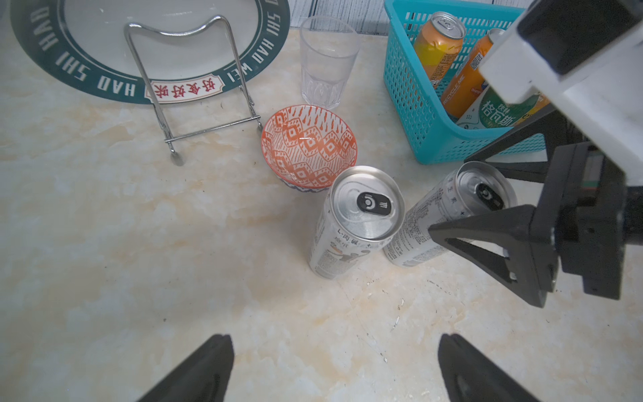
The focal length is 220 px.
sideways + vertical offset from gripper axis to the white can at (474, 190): 4 inches to the right, 1 inch up
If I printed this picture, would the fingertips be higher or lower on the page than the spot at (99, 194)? lower
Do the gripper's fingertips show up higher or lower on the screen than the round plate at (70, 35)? lower
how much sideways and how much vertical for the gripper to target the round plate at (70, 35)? 7 inches to the left, 5 inches up
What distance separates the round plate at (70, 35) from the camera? ~6 inches
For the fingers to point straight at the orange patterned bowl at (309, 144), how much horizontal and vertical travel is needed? 1 inch to the left, 1 inch up
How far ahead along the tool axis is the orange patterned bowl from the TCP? ~10 inches
